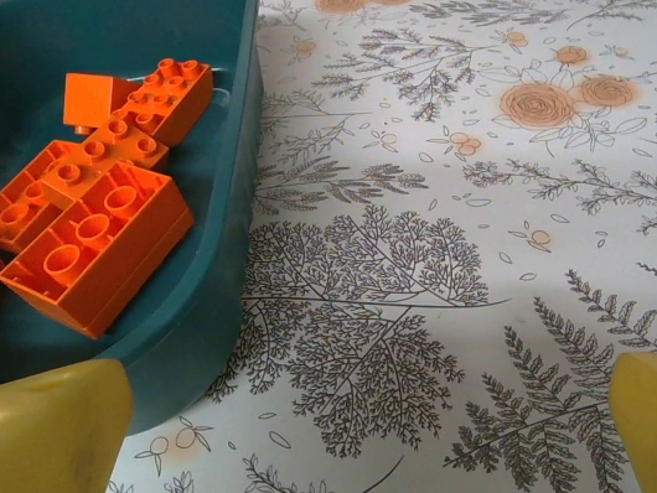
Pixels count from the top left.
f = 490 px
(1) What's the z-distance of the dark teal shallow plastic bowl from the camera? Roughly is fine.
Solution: 29 centimeters.
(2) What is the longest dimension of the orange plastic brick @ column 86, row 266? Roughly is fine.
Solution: 7 centimeters.
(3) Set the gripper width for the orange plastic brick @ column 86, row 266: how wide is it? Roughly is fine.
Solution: 4 centimeters.
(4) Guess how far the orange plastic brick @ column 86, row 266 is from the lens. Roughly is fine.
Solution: 18 centimeters.
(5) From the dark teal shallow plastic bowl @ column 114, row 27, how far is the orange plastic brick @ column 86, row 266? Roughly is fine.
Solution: 17 centimeters.
